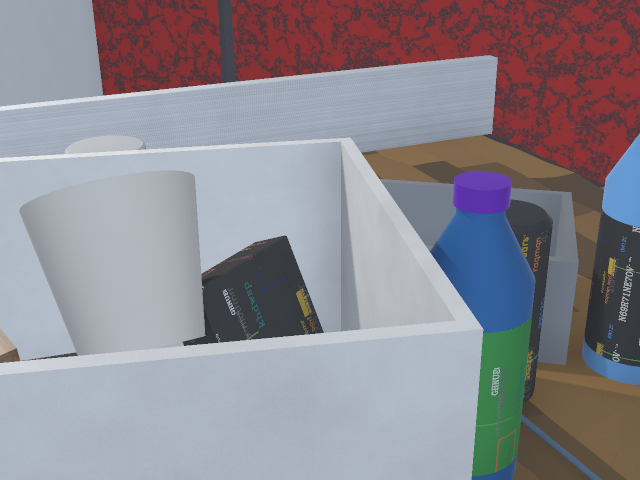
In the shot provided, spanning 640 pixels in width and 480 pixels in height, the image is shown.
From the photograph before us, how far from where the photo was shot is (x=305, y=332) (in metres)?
0.495

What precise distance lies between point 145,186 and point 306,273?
0.209m

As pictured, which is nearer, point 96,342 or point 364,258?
point 96,342

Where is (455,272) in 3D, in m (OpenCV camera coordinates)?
(0.071, 0.017, 0.429)

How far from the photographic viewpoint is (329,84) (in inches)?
40.76

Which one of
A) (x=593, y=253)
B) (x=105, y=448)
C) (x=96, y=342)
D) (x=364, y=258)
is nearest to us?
(x=105, y=448)

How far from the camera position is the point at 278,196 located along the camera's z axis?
21.57 inches

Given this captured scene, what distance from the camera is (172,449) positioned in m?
0.312

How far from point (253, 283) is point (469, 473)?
0.581ft

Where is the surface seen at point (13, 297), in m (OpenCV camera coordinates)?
(-0.204, 0.038, 0.546)

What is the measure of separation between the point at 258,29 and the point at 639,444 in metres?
3.387

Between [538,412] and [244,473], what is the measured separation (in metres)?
0.288

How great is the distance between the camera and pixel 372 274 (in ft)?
1.545

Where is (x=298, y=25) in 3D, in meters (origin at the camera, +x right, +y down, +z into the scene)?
(-0.094, -0.942, 3.594)

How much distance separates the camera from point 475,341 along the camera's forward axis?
0.315 m

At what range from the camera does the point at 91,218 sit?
37.6 centimetres

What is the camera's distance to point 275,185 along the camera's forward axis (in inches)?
21.44

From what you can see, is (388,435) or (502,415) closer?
(388,435)

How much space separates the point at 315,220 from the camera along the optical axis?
1.835 feet

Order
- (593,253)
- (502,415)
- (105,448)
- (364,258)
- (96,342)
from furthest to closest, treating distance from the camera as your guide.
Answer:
(593,253)
(364,258)
(502,415)
(96,342)
(105,448)

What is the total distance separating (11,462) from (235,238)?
27.2 cm

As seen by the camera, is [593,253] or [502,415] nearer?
[502,415]

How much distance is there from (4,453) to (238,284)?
0.181 m
